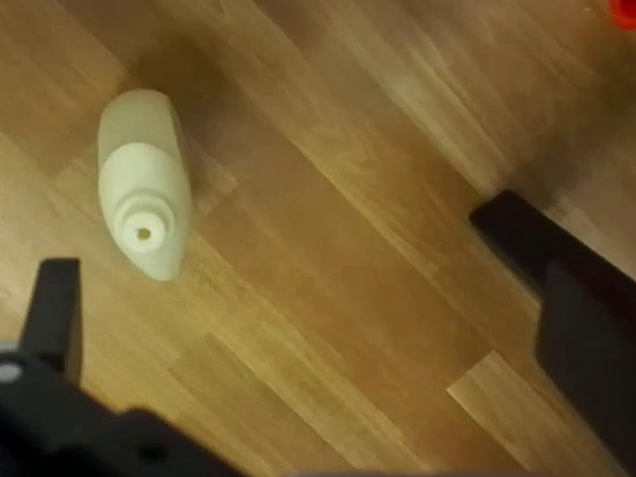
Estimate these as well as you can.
The scene depth at the surface at (149, 359) is 35.9 centimeters.
Along the camera's viewing axis, the surface at (148, 69) is 31.7 centimeters out.
The segment joining the surface at (499, 303) and the surface at (149, 359) has a length of 14.8 centimeters.
The scene depth at the surface at (257, 384) is 37.0 centimeters.
The image puts the surface at (495, 112) at a depth of 34.5 centimeters.
From the lens, the surface at (499, 303) is about 37.4 centimeters away.
